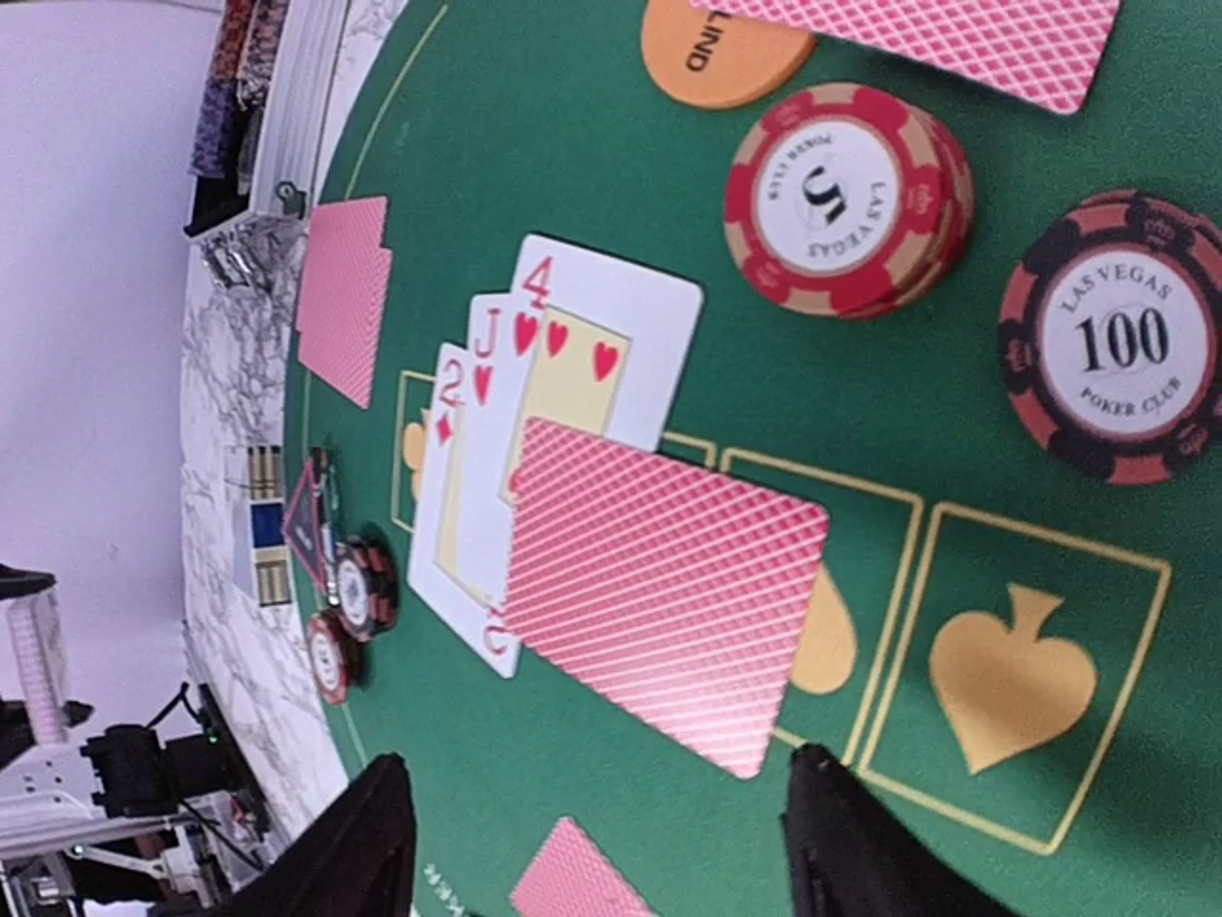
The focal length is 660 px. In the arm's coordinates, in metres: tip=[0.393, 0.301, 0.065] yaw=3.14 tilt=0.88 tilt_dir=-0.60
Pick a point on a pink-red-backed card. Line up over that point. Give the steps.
Pink-red-backed card: at (663, 574)
Where the gripper would land: (763, 702)
Error right in the picture ≈ -0.027 m
Error up in the picture ≈ 0.024 m
Picture right, in the arm's axes = (cos(yaw), sin(yaw)) = (cos(3.14), sin(3.14)) = (-1.000, 0.002)
Picture up, in the arm's axes = (-sin(yaw), cos(yaw)) = (-0.002, -1.000)
Move = error right * picture right + error up * picture up = -0.027 * (-1.000, 0.002) + 0.024 * (-0.002, -1.000) = (0.027, -0.024) m
Target = tip + move = (0.393, 0.301) + (0.027, -0.024) = (0.420, 0.277) m
Distance to move = sqrt(0.027^2 + (-0.024)^2) = 0.036 m
Lined up before moving (within 0.02 m)? 0.036 >= 0.02, so no
